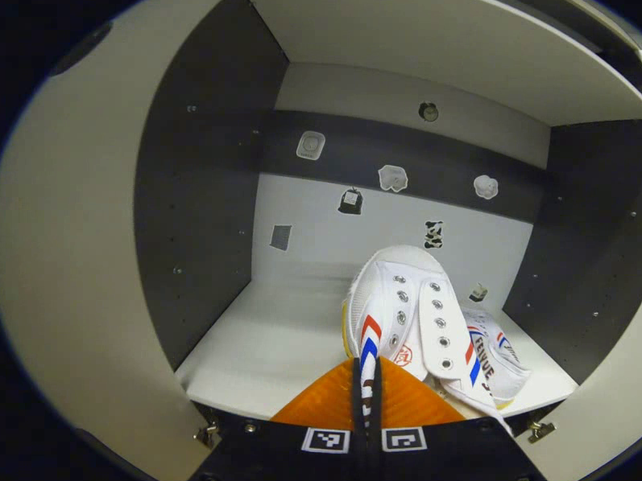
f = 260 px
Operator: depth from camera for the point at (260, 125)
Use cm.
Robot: 31.3
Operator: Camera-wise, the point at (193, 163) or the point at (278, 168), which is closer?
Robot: point at (193, 163)
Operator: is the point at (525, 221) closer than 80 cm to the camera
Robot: yes
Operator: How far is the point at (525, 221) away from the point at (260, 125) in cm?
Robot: 44.6
